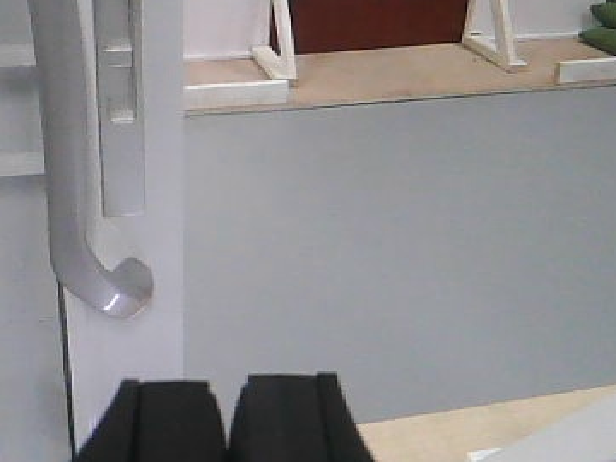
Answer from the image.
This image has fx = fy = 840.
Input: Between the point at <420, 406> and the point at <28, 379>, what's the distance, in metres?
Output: 1.154 metres.
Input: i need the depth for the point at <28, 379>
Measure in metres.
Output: 0.561 metres.
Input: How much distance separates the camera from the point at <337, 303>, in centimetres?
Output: 188.4 centimetres.
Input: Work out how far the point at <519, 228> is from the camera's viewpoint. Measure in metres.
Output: 2.249 metres.
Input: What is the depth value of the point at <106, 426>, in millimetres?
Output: 103 millimetres.
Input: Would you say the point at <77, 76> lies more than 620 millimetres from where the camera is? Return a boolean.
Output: False
